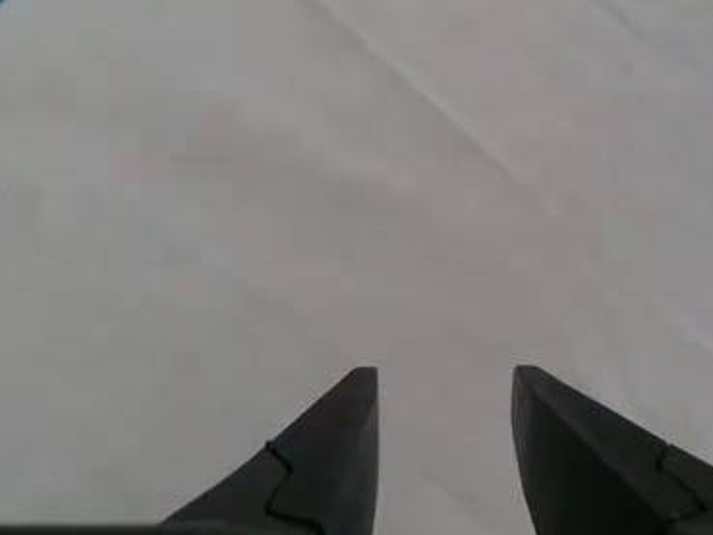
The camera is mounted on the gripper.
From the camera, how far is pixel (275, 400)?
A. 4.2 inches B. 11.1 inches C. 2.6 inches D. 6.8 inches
D
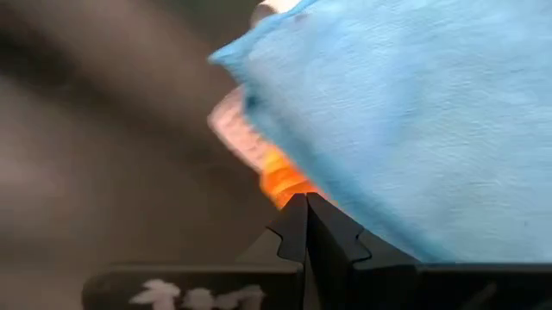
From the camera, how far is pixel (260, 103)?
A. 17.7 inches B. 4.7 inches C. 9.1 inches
B
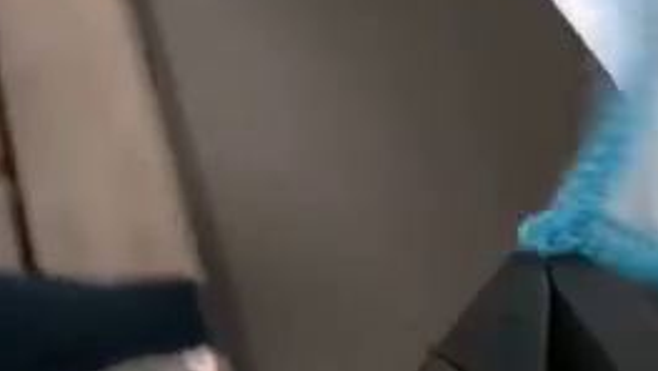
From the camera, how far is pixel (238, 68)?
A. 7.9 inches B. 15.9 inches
A
